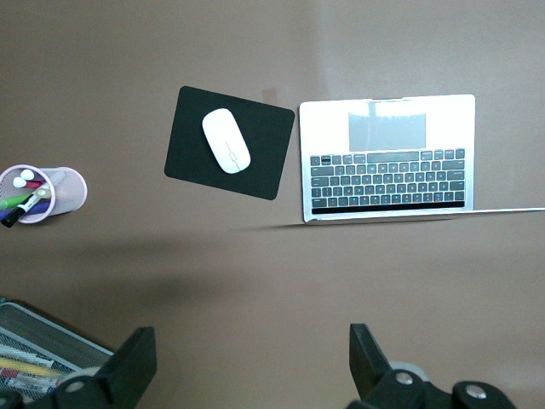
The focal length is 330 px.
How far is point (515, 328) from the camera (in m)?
0.616
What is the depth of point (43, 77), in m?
0.578
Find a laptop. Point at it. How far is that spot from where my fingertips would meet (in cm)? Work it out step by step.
Where the fingertips would meet: at (254, 333), depth ≈ 16.4 cm
Laptop: at (392, 159), depth ≈ 57.6 cm
Ahead = object depth − fingertip depth = 57.6 − 16.4 = 41.2 cm
Right of the fingertips ≈ 21.6 cm
Down from the fingertips ≈ -14.7 cm
Total distance = √(ahead² + right² + down²) = √(41.2² + 21.6² + (-14.7)²) = 48.8 cm
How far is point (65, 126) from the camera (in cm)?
58.7
